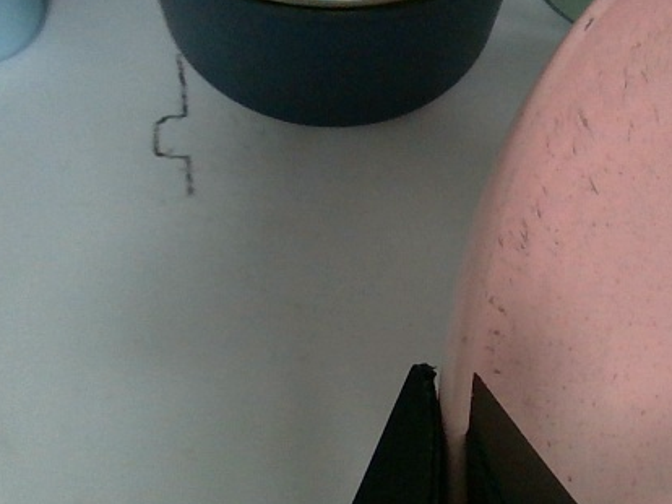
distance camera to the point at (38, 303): 258 mm
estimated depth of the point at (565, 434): 120 mm
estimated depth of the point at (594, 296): 126 mm
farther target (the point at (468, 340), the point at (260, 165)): the point at (260, 165)
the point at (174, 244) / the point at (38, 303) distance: 56 mm
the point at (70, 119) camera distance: 289 mm
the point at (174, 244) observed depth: 269 mm
